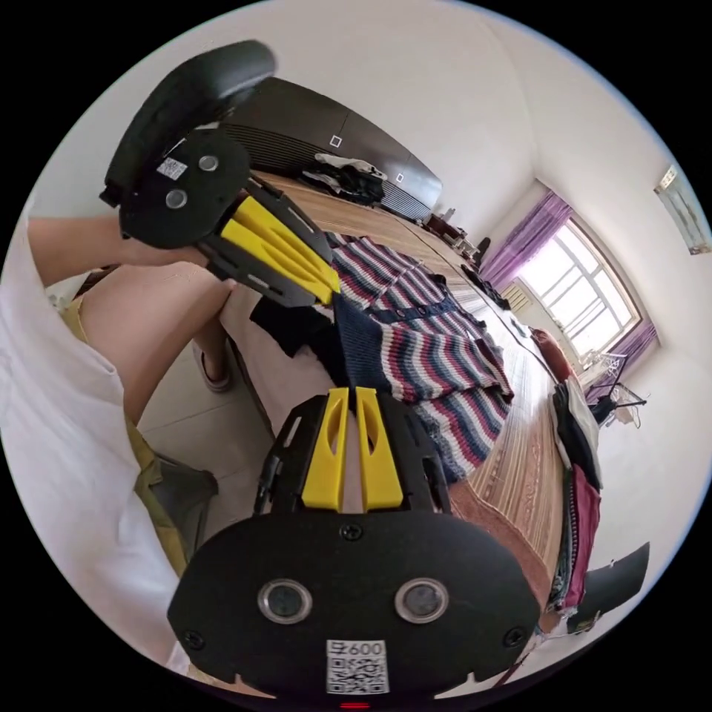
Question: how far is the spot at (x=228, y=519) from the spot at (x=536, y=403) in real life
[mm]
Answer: Estimated: 1252 millimeters.

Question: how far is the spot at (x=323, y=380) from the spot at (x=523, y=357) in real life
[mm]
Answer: Estimated: 1085 millimeters.

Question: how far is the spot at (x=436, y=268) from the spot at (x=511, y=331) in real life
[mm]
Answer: Estimated: 649 millimeters.

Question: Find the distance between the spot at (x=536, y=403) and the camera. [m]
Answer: The camera is 0.577 meters from the spot at (x=536, y=403).

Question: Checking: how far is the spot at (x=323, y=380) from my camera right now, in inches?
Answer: Maybe 11.8 inches.

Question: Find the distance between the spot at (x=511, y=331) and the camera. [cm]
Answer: It's 107.3 centimeters away.

